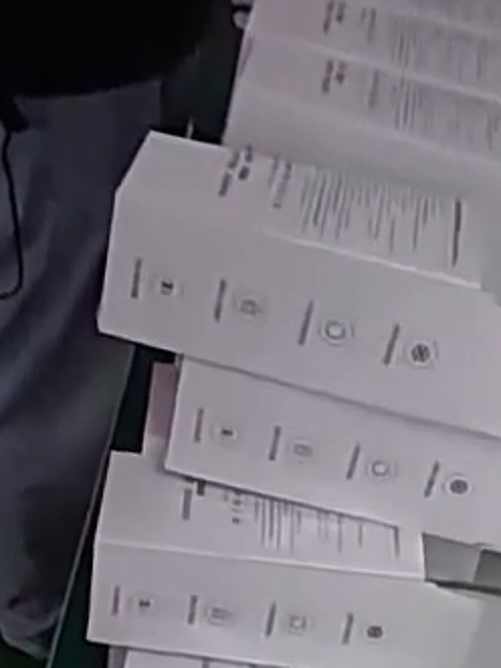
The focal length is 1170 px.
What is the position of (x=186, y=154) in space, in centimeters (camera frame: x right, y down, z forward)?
(-2.8, -7.9, 55.0)

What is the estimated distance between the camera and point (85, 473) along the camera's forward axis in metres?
1.267

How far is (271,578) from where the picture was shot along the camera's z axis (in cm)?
55.9

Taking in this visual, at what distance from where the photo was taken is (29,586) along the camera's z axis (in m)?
1.428

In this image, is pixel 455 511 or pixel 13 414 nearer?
pixel 455 511

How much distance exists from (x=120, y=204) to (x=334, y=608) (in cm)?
21.7

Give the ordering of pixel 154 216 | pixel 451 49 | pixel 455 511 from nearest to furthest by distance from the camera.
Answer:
pixel 154 216, pixel 455 511, pixel 451 49

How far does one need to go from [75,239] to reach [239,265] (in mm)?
602

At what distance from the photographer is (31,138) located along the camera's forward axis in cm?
107.1

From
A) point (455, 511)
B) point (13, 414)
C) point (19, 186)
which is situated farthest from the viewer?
point (13, 414)

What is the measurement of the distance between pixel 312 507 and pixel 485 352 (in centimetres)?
12.6

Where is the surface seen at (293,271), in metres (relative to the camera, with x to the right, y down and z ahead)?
(0.019, -0.026, 0.513)

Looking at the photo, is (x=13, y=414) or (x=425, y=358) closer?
(x=425, y=358)

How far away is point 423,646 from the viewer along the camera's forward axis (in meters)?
0.577

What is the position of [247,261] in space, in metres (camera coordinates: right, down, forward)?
(-0.001, -0.030, 0.516)

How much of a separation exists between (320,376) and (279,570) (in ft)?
0.322

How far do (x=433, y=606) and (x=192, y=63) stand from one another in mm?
742

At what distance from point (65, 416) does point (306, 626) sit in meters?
0.697

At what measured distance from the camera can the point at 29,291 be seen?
3.780 ft

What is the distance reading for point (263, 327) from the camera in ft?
1.743

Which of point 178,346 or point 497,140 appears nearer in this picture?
point 178,346

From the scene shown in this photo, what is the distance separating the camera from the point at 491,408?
1.754 feet

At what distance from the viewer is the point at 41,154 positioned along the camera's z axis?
107.0 cm
